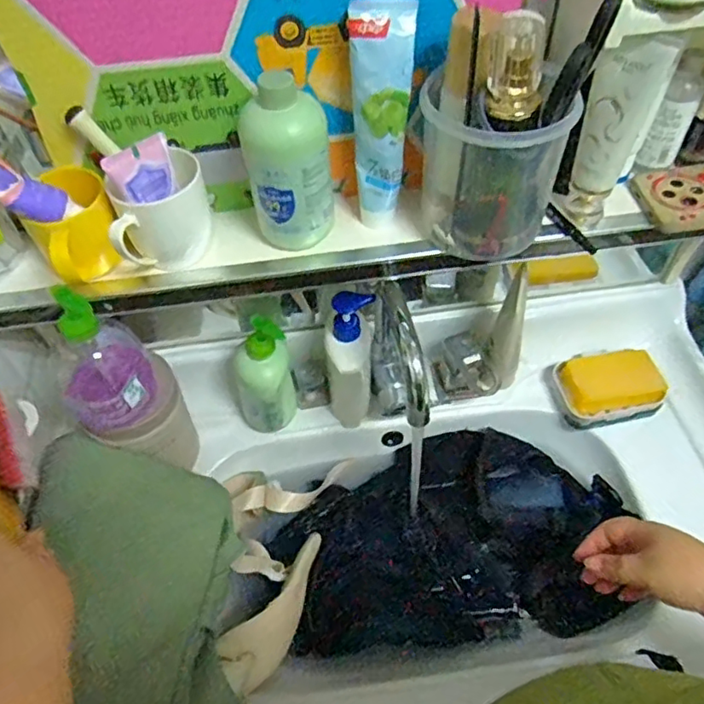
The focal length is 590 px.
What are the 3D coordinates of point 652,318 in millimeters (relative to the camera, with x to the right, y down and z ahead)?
(386, -43, 756)

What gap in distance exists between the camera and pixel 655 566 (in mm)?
486

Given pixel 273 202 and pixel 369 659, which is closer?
pixel 273 202

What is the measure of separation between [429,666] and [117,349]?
476mm

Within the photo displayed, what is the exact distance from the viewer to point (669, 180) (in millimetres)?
562

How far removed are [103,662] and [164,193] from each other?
0.400 meters

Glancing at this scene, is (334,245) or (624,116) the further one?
(334,245)

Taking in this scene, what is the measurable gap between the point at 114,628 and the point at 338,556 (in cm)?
26.9

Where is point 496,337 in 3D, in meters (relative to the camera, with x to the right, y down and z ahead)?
(0.173, -0.018, 0.705)

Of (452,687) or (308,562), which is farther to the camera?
(308,562)

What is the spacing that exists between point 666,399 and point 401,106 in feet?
1.674

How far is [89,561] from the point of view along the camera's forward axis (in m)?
0.554

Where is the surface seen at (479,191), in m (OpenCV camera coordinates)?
(0.106, -0.133, 0.488)

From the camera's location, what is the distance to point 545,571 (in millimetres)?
686

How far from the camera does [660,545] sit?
0.495 m

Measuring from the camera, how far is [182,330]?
2.753 ft

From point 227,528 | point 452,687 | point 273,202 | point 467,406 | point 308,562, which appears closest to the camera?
point 273,202

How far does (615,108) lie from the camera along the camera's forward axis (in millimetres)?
473

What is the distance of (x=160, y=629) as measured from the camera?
53.7 cm

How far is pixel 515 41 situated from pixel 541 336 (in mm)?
442

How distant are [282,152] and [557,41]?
9.68 inches

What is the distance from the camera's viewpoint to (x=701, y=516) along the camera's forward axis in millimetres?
666

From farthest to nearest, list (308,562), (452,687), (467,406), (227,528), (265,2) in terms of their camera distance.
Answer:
(467,406), (308,562), (227,528), (452,687), (265,2)
